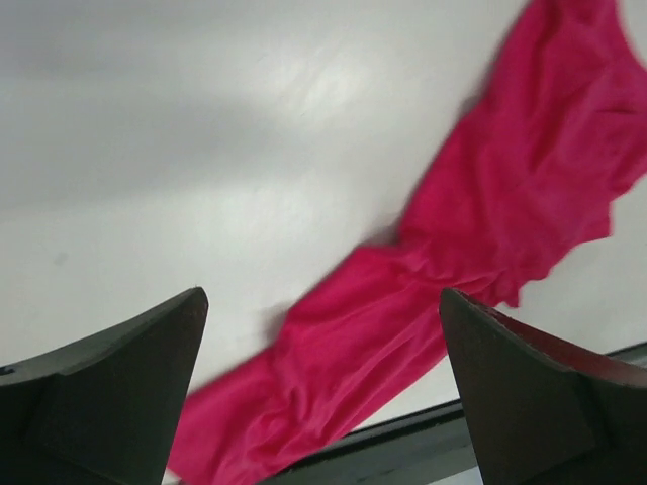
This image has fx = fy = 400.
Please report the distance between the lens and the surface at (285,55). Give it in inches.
About 9.4 inches.

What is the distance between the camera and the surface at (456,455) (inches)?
About 21.6 inches.

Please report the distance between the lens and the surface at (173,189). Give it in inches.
About 10.2 inches.

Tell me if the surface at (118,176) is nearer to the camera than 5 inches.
No.

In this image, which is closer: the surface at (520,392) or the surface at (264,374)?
The surface at (520,392).

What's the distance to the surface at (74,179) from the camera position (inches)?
About 9.4 inches.

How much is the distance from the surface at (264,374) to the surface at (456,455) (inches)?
About 13.9 inches.

